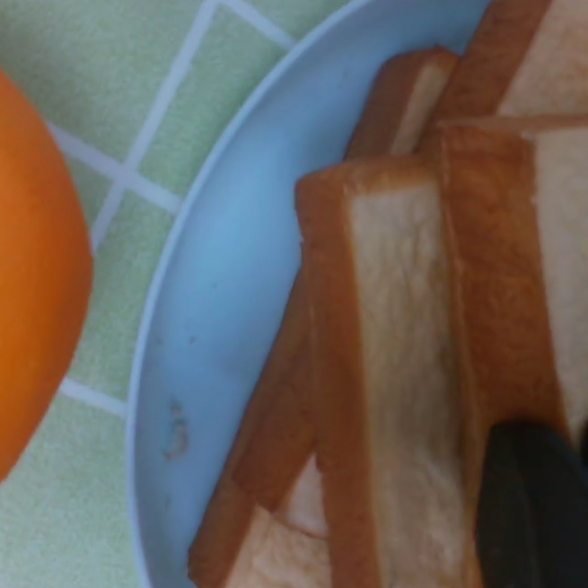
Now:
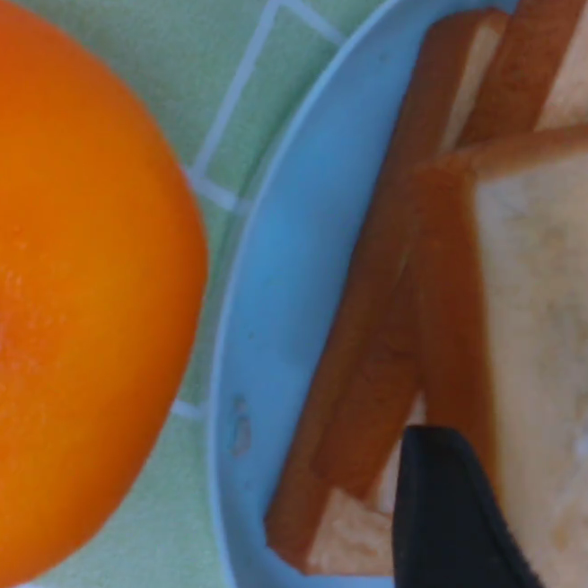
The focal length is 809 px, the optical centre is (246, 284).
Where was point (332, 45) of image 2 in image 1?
[279, 47]
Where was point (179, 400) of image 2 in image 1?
[111, 401]
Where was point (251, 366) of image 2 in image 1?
[186, 367]
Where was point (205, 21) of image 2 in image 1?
[136, 17]
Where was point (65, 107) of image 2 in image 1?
out of view
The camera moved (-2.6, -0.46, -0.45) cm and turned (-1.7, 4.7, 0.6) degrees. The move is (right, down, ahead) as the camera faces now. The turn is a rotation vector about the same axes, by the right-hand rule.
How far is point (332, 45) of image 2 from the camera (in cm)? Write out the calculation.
Same point in image 1: (279, 47)
Lens distortion: small
Corrected for the turn = (279, 47) rotated by (1.7, -4.7, -0.6) degrees = (210, 21)
Disparity in x = 210 − 332 = -122 px
Pixels from centre = 210 − 246 = -36 px
Depth = (focal length × move right − pixels from centre × move ahead) / disparity = (809 × (-2.6) − (-36) × (-0.45)) / (-122) = (-2103.4 − 16.2) / (-122) = -2119.6 / (-122) = 17.4 cm
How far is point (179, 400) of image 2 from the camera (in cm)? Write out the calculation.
Same point in image 1: (111, 401)
Lens distortion: small
Corrected for the turn = (111, 401) rotated by (1.7, -4.7, -0.6) degrees = (43, 380)
Disparity in x = 43 − 179 = -136 px
Pixels from centre = 43 − 246 = -203 px
Depth = (focal length × move right − pixels from centre × move ahead) / disparity = (809 × (-2.6) − (-203) × (-0.45)) / (-136) = (-2103.4 − 91.35) / (-136) = -2194.75 / (-136) = 16.1 cm
